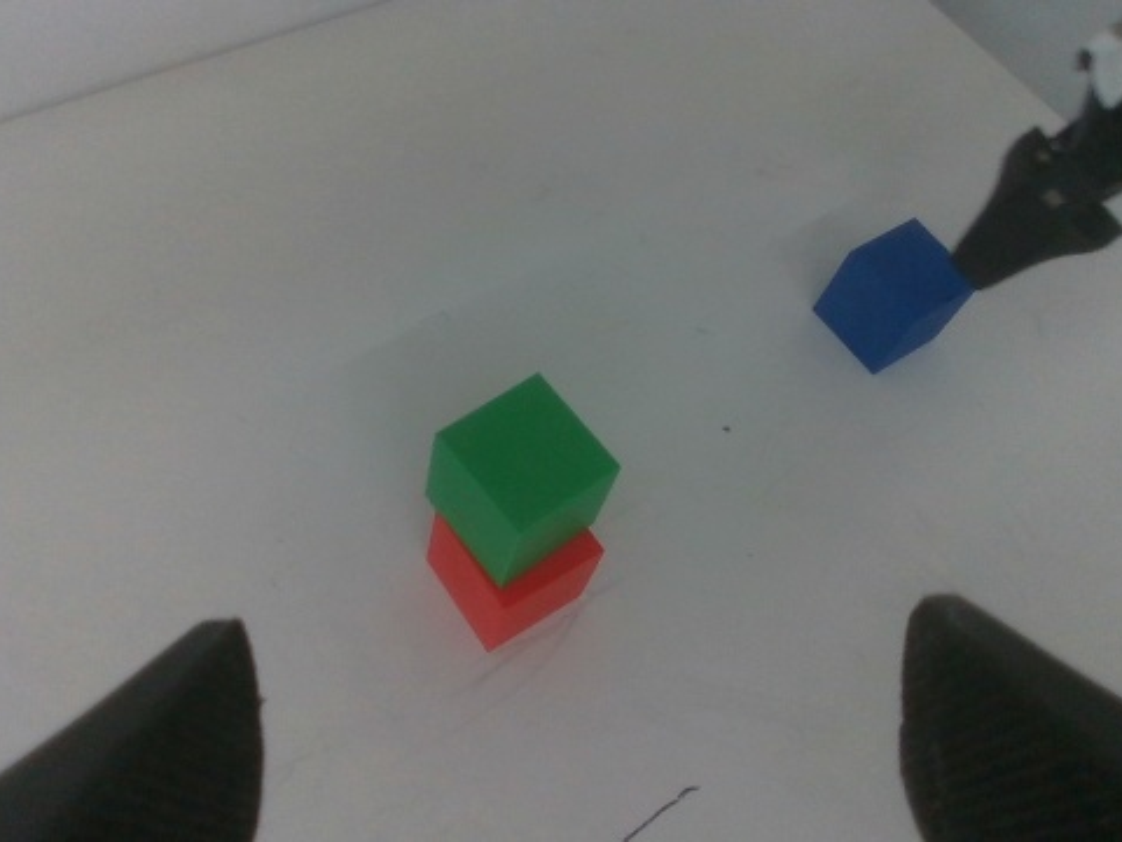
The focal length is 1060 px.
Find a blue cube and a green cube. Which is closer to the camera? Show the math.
Blue cube: pixel (898, 291), depth ≈ 53.6 cm
Green cube: pixel (524, 468), depth ≈ 38.0 cm
Comparison: 38.0 < 53.6
Answer: green cube
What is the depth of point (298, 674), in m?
0.443
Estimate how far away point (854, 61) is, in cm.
71.6
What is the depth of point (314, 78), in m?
0.633
